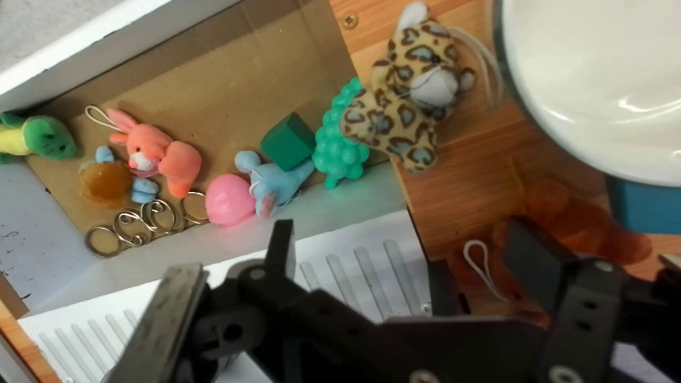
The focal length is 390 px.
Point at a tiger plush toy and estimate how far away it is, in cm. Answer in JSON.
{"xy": [419, 80], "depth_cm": 16.1}
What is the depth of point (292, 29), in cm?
27.5
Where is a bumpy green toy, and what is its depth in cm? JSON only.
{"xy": [339, 156], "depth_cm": 27.5}
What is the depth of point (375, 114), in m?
0.169
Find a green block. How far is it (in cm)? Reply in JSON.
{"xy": [287, 144], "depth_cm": 28.8}
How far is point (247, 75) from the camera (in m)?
0.294
